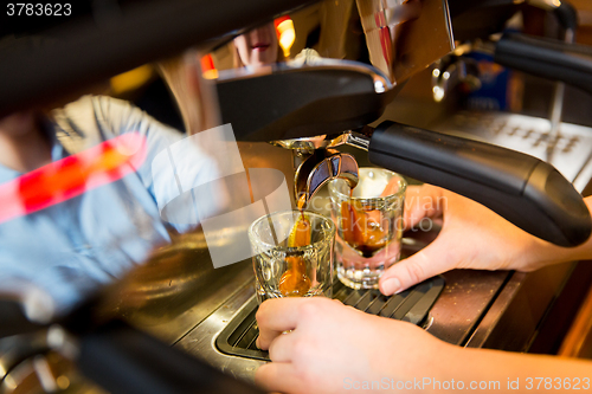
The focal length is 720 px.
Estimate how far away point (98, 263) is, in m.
0.419
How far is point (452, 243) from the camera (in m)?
0.491
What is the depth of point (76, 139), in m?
0.399
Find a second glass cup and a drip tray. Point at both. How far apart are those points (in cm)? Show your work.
Second glass cup: at (367, 225), depth ~ 49.2 cm
Drip tray: at (348, 296), depth ~ 48.5 cm
Offset in the image plane ~ 4.9 cm
Depth offset = 49.2 - 48.5 = 0.7 cm
Straight-line distance = sqrt(offset in the image plane**2 + depth offset**2) = sqrt(4.9**2 + 0.7**2) = 4.9 cm
